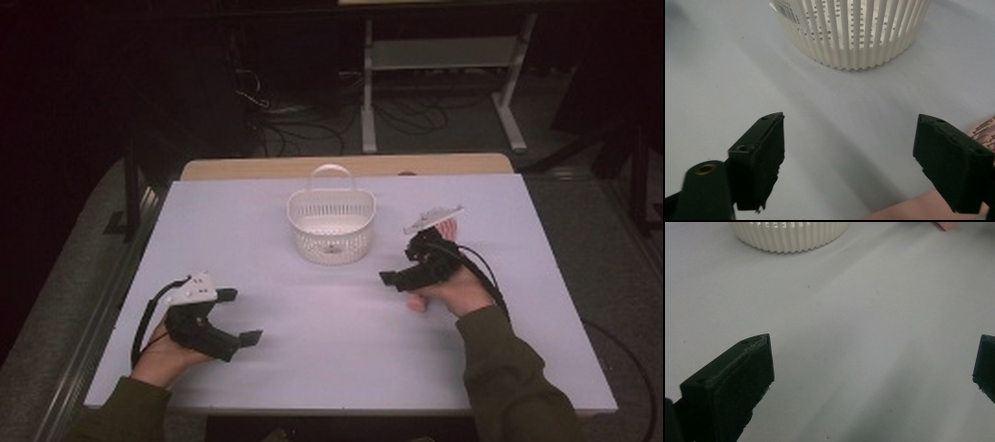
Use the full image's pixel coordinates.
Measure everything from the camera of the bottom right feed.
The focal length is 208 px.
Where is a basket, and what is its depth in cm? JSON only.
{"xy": [788, 230], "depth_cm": 20.1}
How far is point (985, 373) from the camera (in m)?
0.085
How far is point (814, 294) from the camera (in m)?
0.197
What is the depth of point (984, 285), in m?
0.233
